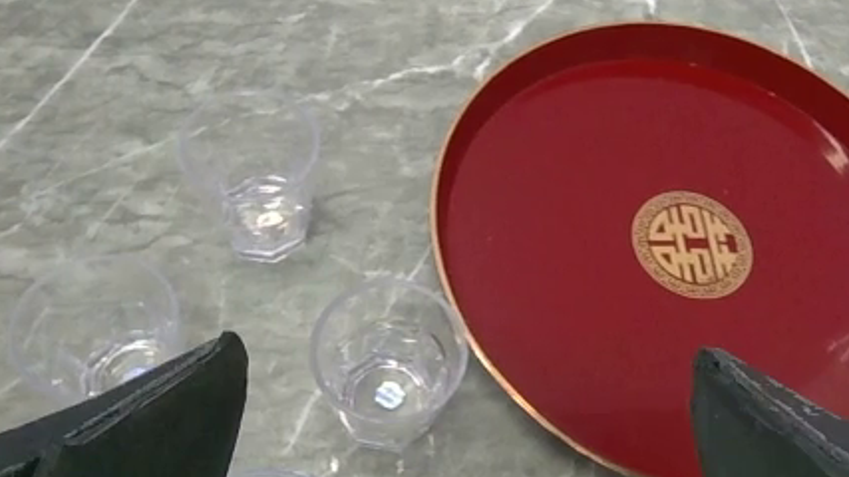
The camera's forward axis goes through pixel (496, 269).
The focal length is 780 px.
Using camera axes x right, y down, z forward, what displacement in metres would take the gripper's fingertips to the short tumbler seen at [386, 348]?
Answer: -0.049, 0.022, 0.244
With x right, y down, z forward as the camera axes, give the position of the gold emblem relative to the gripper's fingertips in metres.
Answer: 0.117, -0.033, 0.297
